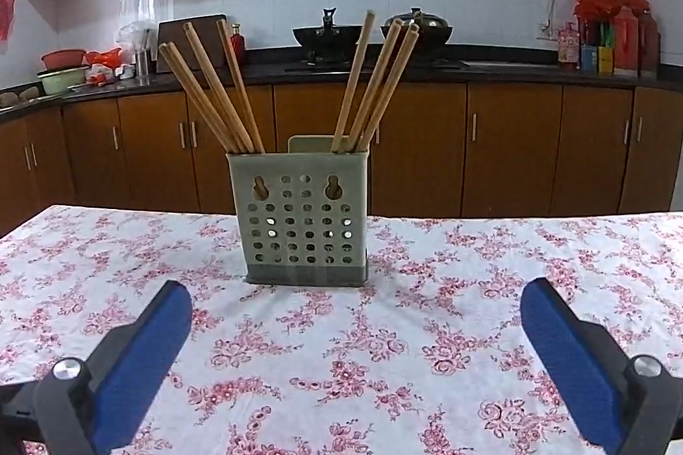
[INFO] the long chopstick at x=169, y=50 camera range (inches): 11.0
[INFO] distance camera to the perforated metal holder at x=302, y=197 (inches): 14.0
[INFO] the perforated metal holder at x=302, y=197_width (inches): 4.8
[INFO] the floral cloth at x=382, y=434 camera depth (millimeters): 216
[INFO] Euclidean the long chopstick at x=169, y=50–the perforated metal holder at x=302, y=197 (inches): 6.8
